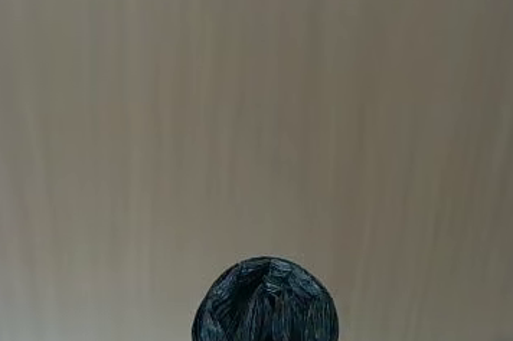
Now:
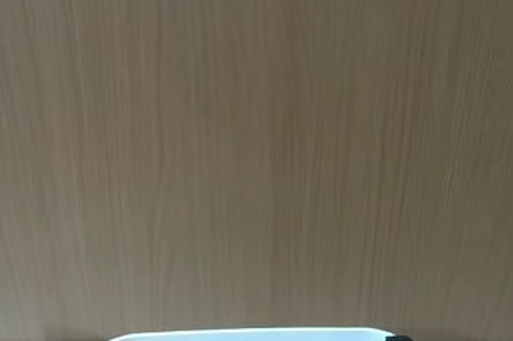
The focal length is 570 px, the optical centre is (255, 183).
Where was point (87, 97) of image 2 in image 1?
[168, 150]
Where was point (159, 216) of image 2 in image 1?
[222, 263]
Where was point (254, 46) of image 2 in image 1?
[328, 116]
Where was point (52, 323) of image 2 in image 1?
out of view
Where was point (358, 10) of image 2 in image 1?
[428, 90]
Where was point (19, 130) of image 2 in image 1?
[102, 175]
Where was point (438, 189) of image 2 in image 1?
[489, 257]
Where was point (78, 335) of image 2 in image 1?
out of view
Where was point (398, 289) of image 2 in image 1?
out of view
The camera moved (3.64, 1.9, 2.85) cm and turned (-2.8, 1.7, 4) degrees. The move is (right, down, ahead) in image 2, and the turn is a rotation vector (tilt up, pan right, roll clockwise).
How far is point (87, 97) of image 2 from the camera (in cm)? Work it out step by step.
Same point in image 1: (168, 150)
Lens distortion: small
Corrected for the turn = (168, 150) rotated by (2.8, -1.7, -4) degrees = (147, 129)
Disparity in x = 147 - 87 = 60 px
Pixels from centre = 147 - 255 = -108 px
Depth = (focal length · move right - pixels from centre · move ahead) / disparity = (570 · 3.64 - (-108) · 2.85) / 60 = (2074.8 - (-307.8)) / 60 = 2382.6 / 60 = 39.7 cm
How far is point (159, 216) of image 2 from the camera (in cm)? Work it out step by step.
Same point in image 1: (222, 263)
Lens distortion: small
Corrected for the turn = (222, 263) rotated by (2.8, -1.7, -4) degrees = (210, 238)
Disparity in x = 210 - 159 = 51 px
Pixels from centre = 210 - 255 = -45 px
Depth = (focal length · move right - pixels from centre · move ahead) / disparity = (570 · 3.64 - (-45) · 2.85) / 51 = (2074.8 - (-128.25)) / 51 = 2203.05 / 51 = 43.2 cm
